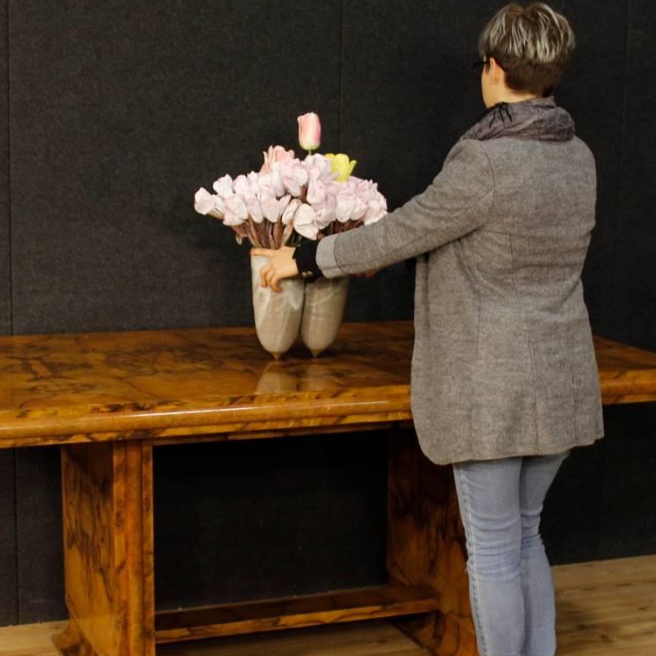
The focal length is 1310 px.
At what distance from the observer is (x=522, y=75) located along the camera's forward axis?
2.48m

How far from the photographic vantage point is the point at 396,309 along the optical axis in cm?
358

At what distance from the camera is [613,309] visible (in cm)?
386

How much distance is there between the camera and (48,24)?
10.2 ft

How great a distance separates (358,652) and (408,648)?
0.13 m

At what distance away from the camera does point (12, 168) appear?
3.13 m

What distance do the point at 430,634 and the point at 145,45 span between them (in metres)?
1.60

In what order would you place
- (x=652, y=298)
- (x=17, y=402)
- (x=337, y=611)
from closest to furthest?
(x=17, y=402) < (x=337, y=611) < (x=652, y=298)

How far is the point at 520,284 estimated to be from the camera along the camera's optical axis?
2514 millimetres

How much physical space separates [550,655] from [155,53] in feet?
5.55

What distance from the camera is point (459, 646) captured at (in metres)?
3.07

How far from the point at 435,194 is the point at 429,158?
42.5 inches

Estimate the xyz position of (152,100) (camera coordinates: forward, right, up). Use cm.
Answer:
(323, -43, 56)

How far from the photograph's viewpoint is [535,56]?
245 centimetres

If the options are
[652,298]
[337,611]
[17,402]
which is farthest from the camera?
[652,298]

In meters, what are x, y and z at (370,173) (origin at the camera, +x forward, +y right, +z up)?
(3.49, 0.11, 0.41)

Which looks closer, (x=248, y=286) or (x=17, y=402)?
(x=17, y=402)

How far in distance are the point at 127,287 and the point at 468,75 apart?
1077mm

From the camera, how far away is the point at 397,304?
358cm

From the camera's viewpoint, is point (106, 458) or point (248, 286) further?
point (248, 286)

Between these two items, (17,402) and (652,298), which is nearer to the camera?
(17,402)

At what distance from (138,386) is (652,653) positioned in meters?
1.50

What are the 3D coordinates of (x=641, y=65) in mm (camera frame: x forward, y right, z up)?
(3776, 893, 747)
